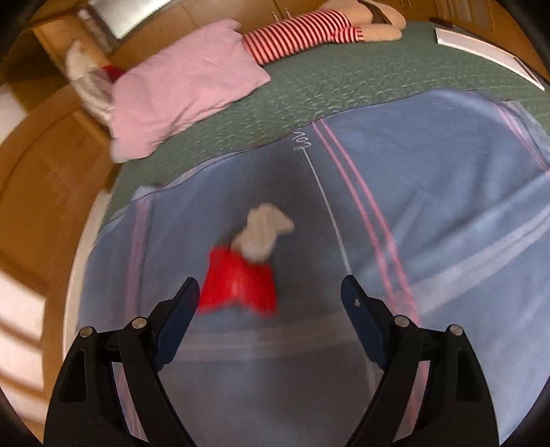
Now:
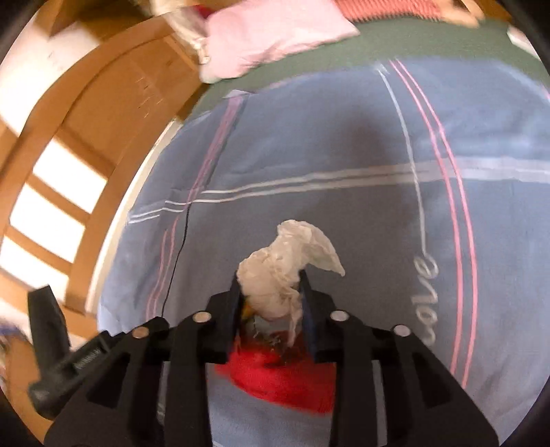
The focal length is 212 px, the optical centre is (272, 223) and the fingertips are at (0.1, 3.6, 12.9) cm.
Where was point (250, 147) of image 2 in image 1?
[169, 280]
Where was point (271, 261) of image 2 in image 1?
out of view
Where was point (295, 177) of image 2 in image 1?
[227, 338]
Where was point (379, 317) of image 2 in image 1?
out of view
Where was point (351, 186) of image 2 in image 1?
[295, 353]
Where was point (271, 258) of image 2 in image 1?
out of view
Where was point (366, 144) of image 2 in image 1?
[300, 286]
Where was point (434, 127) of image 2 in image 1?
[382, 242]
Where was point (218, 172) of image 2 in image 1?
[144, 315]
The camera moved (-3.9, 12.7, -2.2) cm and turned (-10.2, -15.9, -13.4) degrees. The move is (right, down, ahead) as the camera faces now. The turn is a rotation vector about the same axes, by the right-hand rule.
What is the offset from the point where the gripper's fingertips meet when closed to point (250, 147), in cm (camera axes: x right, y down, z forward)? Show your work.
Match in image 1: (169, 280)
Lens distortion: too large to triangulate
Depth ≈ 31.5 cm
Right of the camera ≈ -3.5 cm
Down from the camera ≈ -11.8 cm
Offset = (right, down, depth) − fingertips = (-3.5, -11.8, 31.5) − (0.1, 3.6, 12.9) = (-3.6, -15.4, 18.6) cm
Between the fingers? no
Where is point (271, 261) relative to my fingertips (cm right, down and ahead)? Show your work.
Match in image 1: out of view, so can't triangulate
Depth ≈ 11.0 cm
Right of the camera = (x − centre x) × depth / focal length = (271 − 272) × 11.0 / 212 = -0.1 cm
Down from the camera = (y − centre y) × depth / focal length = (261 − 223) × 11.0 / 212 = 2.0 cm
Offset = (right, down, depth) − fingertips = (-0.1, 2.0, 11.0) − (0.1, 3.6, 12.9) = (-0.2, -1.6, -1.9) cm
Between the fingers? no
